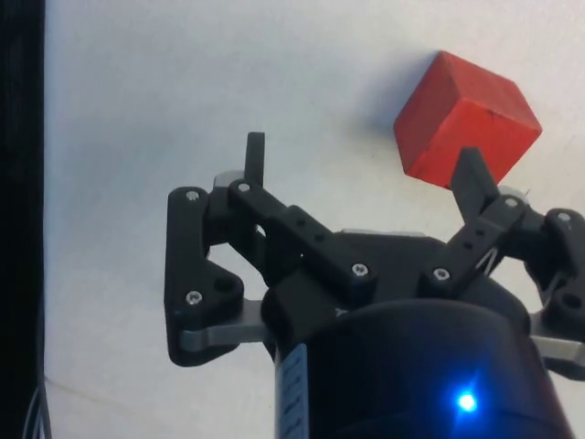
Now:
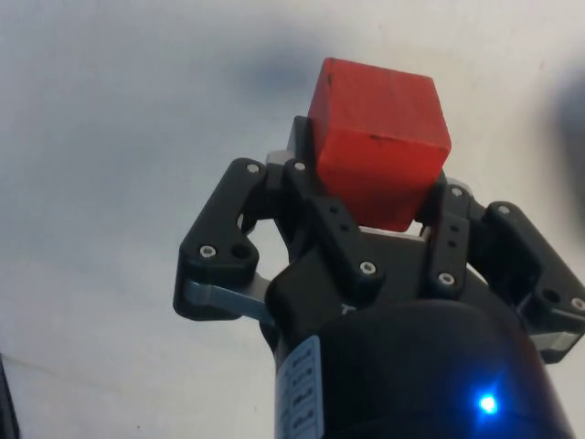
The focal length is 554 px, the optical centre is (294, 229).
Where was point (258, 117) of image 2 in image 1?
[359, 154]
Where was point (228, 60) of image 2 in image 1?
[346, 99]
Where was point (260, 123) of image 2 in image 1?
[361, 159]
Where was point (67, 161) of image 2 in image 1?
[168, 179]
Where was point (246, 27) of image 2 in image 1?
[370, 70]
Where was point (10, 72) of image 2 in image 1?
[137, 90]
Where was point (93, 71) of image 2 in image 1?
[217, 97]
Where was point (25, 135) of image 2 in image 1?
[134, 151]
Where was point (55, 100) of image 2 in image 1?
[173, 120]
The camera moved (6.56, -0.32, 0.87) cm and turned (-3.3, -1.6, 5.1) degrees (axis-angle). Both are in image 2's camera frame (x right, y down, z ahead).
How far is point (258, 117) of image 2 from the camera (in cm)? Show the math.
Match in image 1: (359, 154)
Lens distortion: small
Corrected for the turn = (359, 154) rotated by (3.3, 1.6, -5.1) degrees = (367, 115)
Disparity in x = 367 - 258 = 109 px
Pixels from centre = 367 - 294 = 73 px
Depth = (focal length × move right - pixels from centre × move ahead) / disparity = (554 × 6.56 - 73 × 0.87) / 109 = (3634.24 - 63.51) / 109 = 3570.73 / 109 = 32.8 cm
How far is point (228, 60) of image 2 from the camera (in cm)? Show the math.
Match in image 1: (346, 99)
Lens distortion: small
Corrected for the turn = (346, 99) rotated by (3.3, 1.6, -5.1) degrees = (349, 60)
Disparity in x = 349 - 228 = 121 px
Pixels from centre = 349 - 294 = 55 px
Depth = (focal length × move right - pixels from centre × move ahead) / disparity = (554 × 6.56 - 55 × 0.87) / 121 = (3634.24 - 47.85) / 121 = 3586.39 / 121 = 29.6 cm
